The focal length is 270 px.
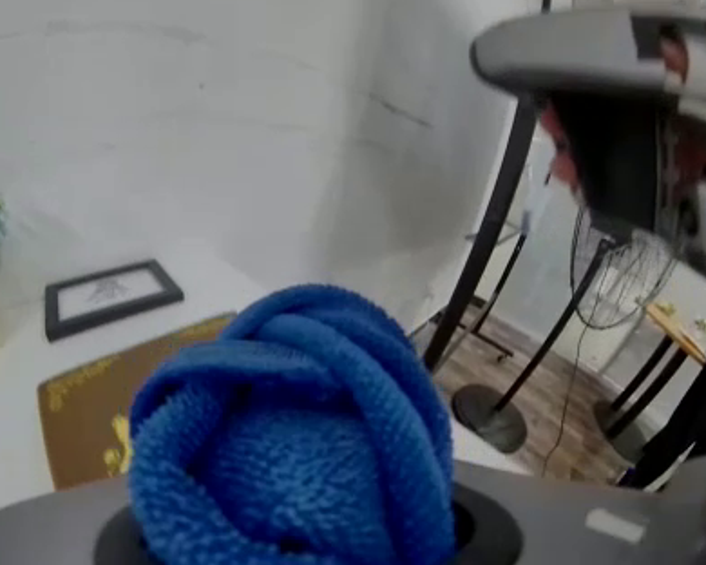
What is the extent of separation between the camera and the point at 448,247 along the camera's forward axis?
4.572 feet

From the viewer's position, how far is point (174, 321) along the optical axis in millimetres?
246

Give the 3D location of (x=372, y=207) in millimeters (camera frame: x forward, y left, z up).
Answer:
(715, -52, 196)

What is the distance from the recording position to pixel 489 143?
128.2cm

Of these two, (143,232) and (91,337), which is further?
(143,232)

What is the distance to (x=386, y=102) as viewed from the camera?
1.901 ft

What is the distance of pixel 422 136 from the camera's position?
0.76 metres

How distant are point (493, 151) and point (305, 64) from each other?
1332 millimetres

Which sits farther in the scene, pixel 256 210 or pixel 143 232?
pixel 256 210

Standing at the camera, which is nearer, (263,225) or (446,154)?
(263,225)

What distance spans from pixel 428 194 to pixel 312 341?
3.193 feet

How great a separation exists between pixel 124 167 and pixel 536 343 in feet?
9.33

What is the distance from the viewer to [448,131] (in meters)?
0.87

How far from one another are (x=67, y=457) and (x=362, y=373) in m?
0.15

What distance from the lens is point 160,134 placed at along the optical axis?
27.0cm

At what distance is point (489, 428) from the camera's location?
3.815 feet

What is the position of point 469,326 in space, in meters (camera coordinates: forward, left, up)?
(1.192, -0.523, -0.188)

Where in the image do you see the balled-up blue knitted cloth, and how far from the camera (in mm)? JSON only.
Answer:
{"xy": [286, 437], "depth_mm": 57}
